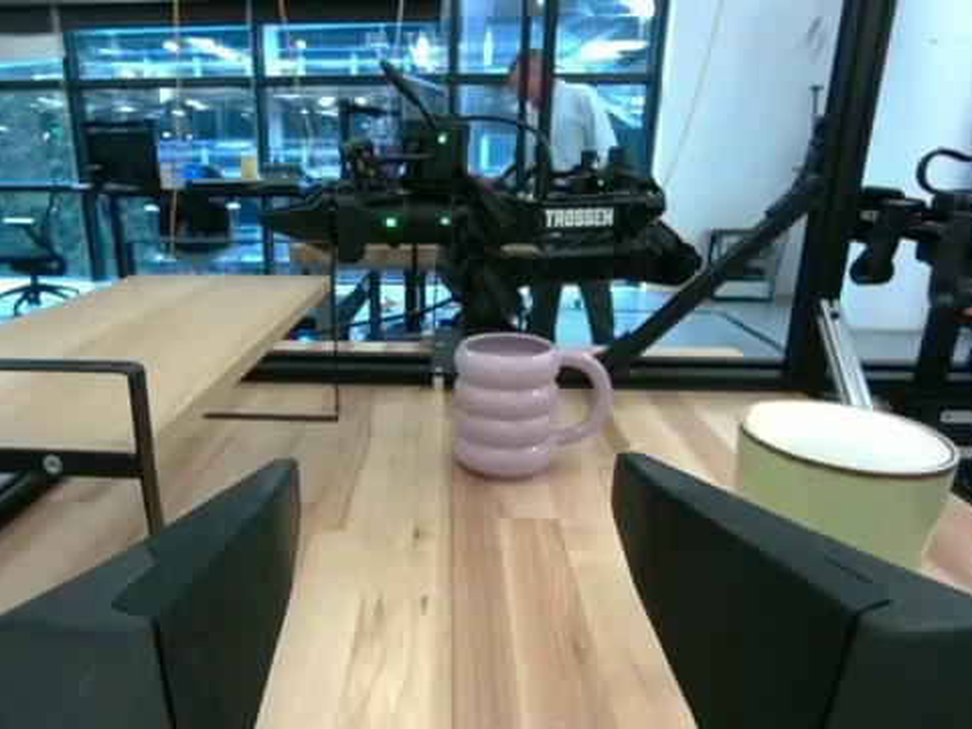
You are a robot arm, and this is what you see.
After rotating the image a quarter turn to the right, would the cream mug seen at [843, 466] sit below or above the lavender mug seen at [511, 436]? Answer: below
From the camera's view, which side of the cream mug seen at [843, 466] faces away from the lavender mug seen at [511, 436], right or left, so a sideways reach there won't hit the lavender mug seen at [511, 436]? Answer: right
